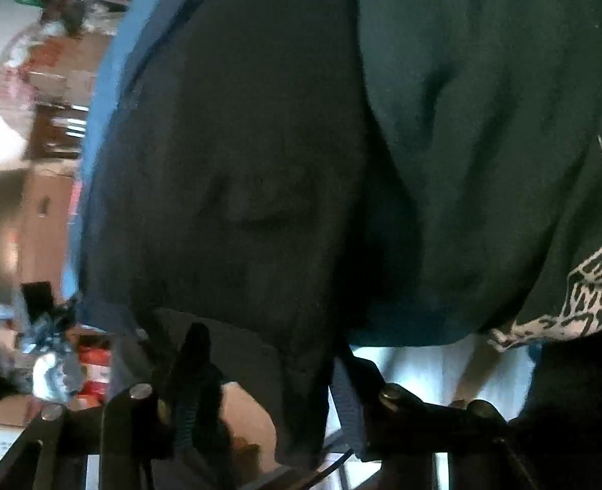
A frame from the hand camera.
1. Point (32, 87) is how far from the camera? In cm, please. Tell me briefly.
The camera is separated from point (32, 87) by 126.9 centimetres.
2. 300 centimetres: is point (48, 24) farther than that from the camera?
No.
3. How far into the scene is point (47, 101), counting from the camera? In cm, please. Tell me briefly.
The z-distance from the camera to point (47, 101) is 139.6 centimetres.
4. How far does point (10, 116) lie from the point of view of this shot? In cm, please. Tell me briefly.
Seen from the camera, point (10, 116) lies at a depth of 128.5 centimetres.
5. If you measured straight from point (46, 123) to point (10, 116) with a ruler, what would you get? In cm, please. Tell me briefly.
A straight line from point (46, 123) to point (10, 116) would be 30.9 centimetres long.
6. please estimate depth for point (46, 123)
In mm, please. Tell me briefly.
From the viewpoint of this photo, point (46, 123) is 1466 millimetres away.
